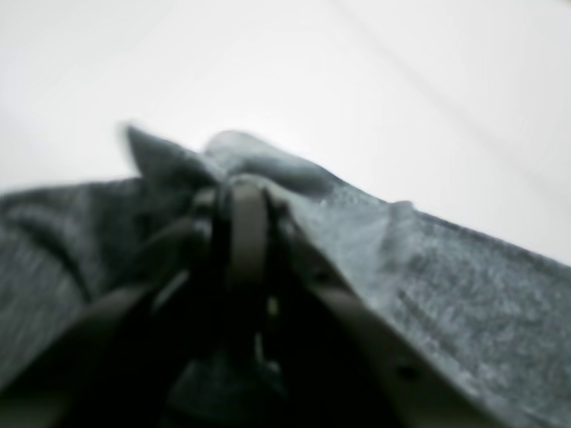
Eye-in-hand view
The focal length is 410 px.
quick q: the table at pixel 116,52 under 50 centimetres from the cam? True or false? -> true
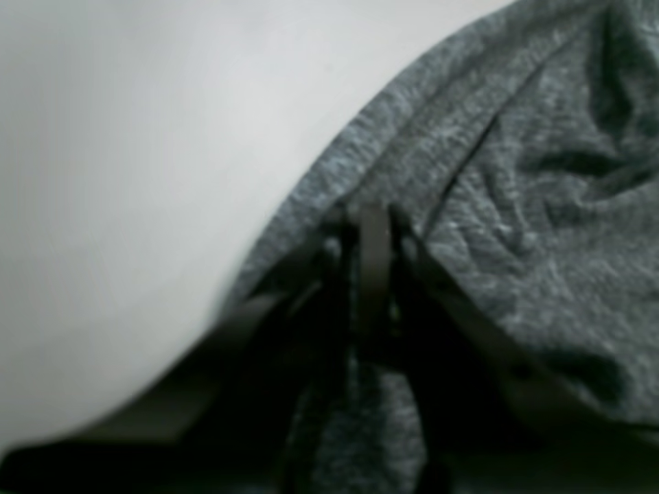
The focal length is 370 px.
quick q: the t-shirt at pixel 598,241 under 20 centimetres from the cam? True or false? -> true
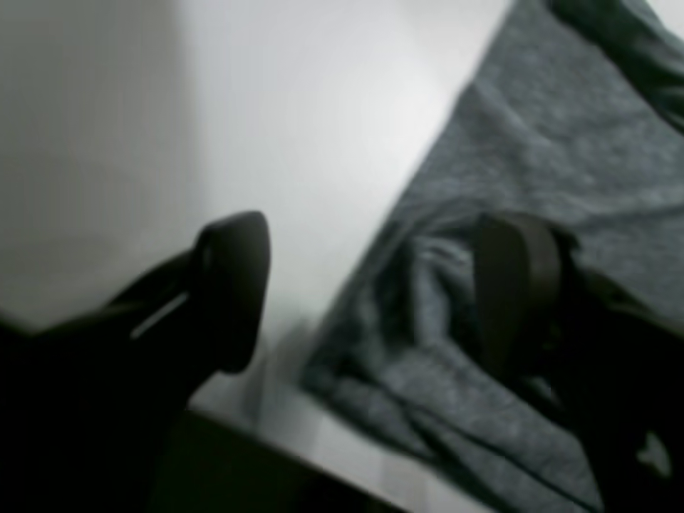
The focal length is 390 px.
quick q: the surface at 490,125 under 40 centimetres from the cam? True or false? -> true
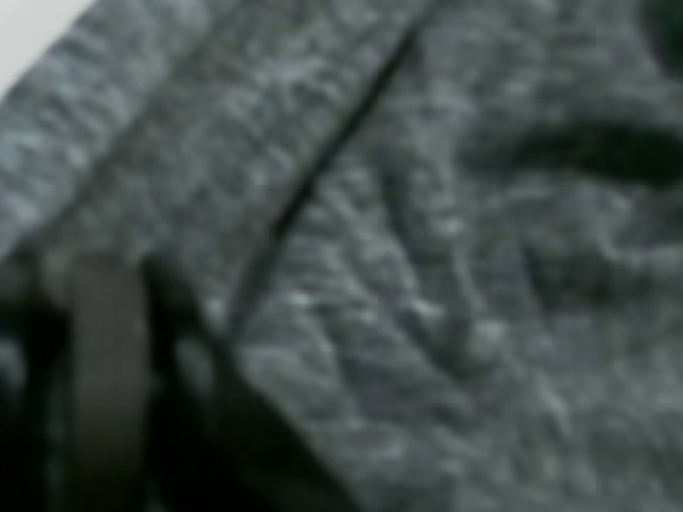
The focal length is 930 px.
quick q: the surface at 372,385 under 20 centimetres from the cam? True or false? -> true
